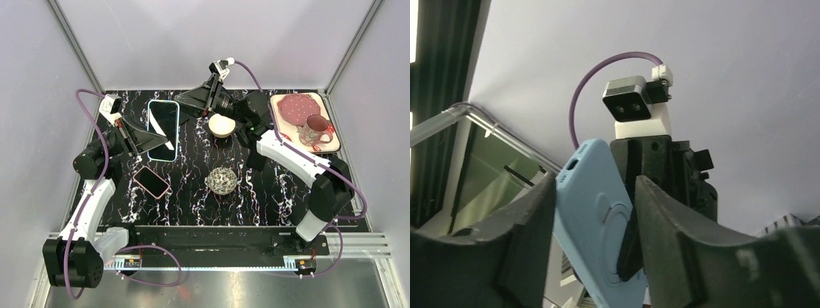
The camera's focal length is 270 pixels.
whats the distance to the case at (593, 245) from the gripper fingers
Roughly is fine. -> 5 cm
